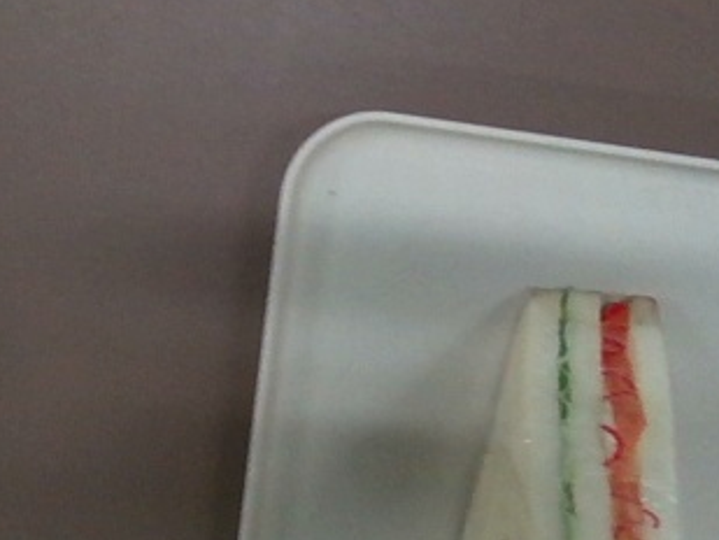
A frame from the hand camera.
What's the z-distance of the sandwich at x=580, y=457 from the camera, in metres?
It's 0.294 metres away.

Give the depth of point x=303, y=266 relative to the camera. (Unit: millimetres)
Approximately 333 millimetres.

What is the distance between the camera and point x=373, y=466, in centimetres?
Roughly 34.9 centimetres from the viewpoint.

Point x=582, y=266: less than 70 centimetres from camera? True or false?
True.

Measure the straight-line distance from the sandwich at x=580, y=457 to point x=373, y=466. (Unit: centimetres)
The distance is about 8.7 centimetres.

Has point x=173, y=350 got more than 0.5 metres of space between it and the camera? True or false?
False.

